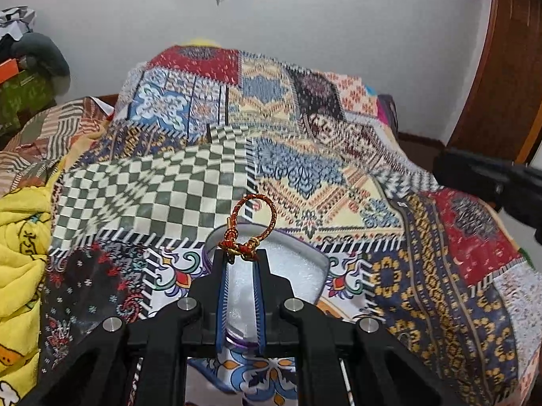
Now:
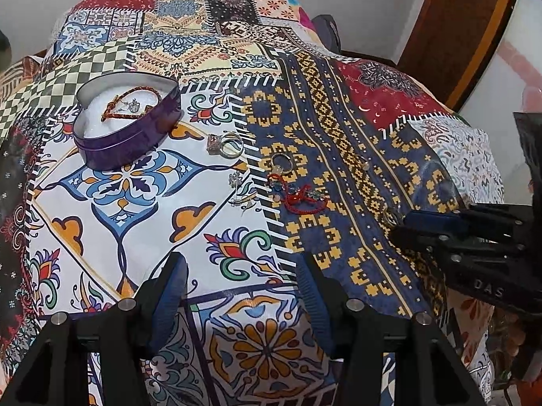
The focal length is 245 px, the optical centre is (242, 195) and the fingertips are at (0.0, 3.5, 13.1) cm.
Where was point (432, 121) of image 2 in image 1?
[509, 275]
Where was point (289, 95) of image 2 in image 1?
[407, 258]
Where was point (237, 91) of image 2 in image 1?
[368, 257]
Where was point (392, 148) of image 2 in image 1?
[477, 307]
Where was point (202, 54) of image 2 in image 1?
[333, 201]
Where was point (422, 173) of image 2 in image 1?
[496, 331]
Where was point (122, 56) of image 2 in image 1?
[241, 182]
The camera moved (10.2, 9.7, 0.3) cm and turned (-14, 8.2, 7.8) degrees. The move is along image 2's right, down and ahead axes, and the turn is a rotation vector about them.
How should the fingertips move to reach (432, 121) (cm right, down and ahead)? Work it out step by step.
Same point in image 1: (509, 275)
Lens distortion: too large to triangulate
Depth: about 20.6 cm
Right of the camera: about 21.7 cm
Down from the camera: about -8.5 cm
Offset = (right, down, depth) - fingertips = (21.7, -8.5, 20.6) - (0.0, 3.5, 13.1) = (21.7, -12.0, 7.5) cm
Between the fingers? no
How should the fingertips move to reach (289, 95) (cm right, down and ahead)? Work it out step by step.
Same point in image 1: (407, 258)
Lens distortion: too large to triangulate
Depth: about 25.0 cm
Right of the camera: about 5.2 cm
Down from the camera: about -11.1 cm
Offset = (right, down, depth) - fingertips = (5.2, -11.1, 25.0) - (0.0, 3.5, 13.1) = (5.2, -14.6, 11.9) cm
Between the fingers? no
